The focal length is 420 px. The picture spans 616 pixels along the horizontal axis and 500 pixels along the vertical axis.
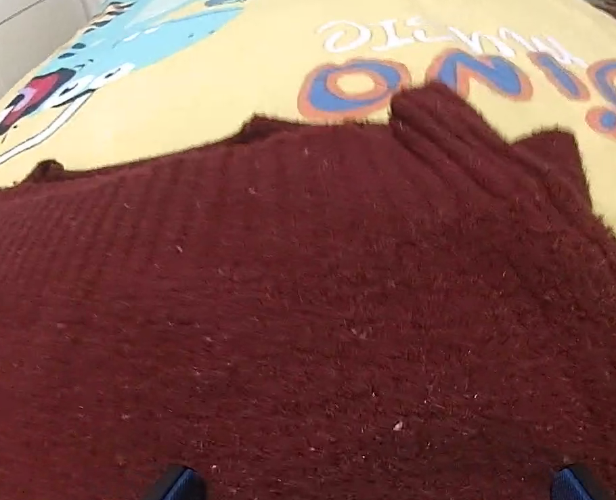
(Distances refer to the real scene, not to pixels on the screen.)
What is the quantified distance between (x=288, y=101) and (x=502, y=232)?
0.659 feet

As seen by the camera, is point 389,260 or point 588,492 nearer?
point 588,492

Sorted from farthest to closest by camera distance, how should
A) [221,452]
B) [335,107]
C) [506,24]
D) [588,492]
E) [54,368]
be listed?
[506,24] → [335,107] → [54,368] → [221,452] → [588,492]

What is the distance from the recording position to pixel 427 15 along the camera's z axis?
45.0 centimetres

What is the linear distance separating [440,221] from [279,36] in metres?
0.374

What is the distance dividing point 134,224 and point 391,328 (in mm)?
125

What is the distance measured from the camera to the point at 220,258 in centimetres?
15.8

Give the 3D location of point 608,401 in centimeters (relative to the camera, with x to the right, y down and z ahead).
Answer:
(9.1, 4.2, 9.6)

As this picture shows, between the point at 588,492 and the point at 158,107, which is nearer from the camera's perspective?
the point at 588,492

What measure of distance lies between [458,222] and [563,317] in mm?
53

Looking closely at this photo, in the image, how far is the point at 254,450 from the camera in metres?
0.107

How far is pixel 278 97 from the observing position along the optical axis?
300 millimetres

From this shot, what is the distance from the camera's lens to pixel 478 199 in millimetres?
157

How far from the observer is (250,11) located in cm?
58.2

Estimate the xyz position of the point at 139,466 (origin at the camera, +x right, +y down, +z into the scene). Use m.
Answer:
(-0.055, 0.062, 0.108)

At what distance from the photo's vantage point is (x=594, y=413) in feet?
0.312

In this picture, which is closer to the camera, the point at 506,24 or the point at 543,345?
the point at 543,345

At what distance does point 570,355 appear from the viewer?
0.108 metres

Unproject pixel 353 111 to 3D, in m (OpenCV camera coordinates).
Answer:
(0.027, -0.092, 0.265)

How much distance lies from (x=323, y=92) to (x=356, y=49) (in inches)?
3.93

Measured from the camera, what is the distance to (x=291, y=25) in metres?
0.461

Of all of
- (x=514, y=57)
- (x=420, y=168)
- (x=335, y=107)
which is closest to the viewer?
(x=420, y=168)

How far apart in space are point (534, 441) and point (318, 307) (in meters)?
0.079
